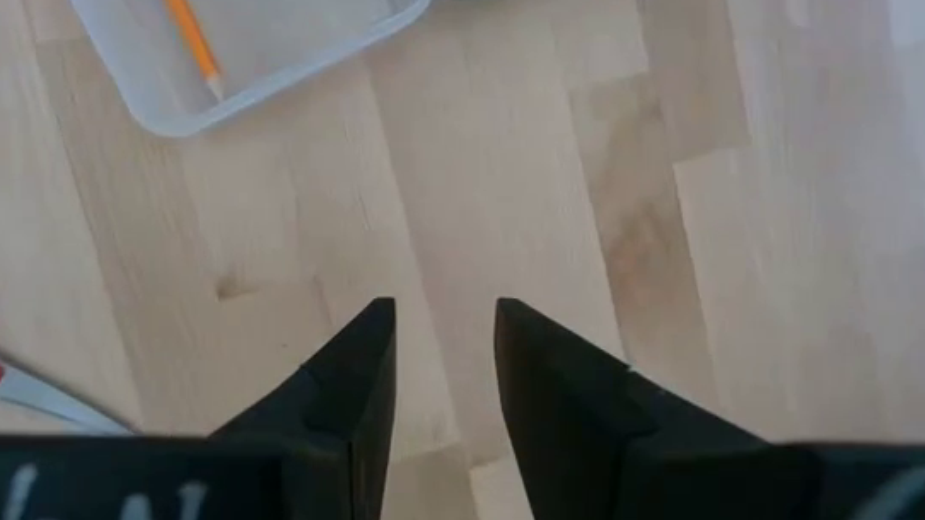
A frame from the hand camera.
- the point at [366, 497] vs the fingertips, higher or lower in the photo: lower
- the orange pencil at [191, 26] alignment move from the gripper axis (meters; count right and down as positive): (-0.101, -0.058)
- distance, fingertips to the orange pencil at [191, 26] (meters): 0.205
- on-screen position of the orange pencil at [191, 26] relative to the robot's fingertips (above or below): above
